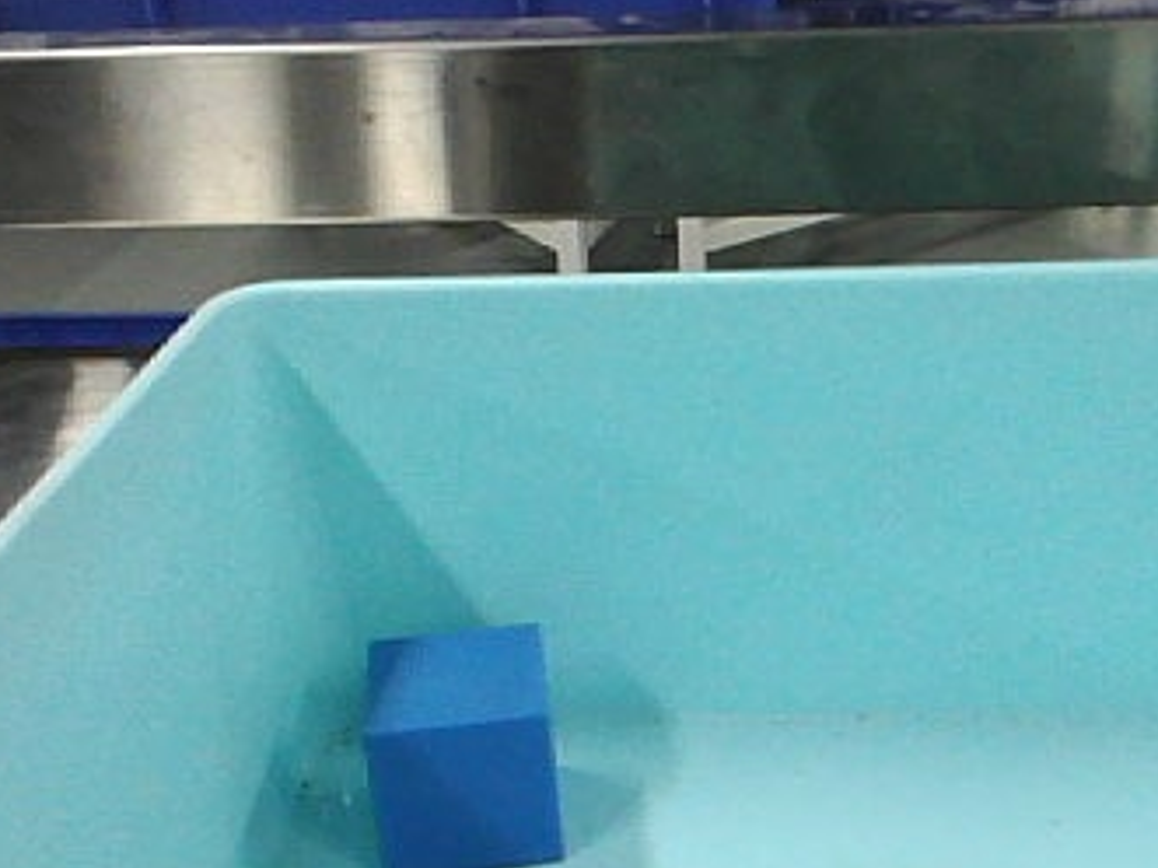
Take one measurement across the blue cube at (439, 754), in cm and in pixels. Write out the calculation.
True size ≈ 3.5 cm
Endpoints: (365, 764), (556, 741)
Apparent size = √((556 − 365)² + (764 − 741)²) = 192 px
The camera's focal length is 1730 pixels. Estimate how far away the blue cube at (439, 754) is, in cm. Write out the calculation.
Depth = focal length × true size ÷ apparent size = 1730 × 3.5 ÷ 192 = 31.5 cm
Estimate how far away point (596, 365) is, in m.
0.346
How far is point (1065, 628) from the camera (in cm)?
36.2
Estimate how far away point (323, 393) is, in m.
0.352
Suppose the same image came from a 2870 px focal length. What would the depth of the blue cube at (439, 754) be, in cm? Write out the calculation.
Depth = focal length × true size ÷ apparent size = 2870 × 3.5 ÷ 192 = 52.3 cm
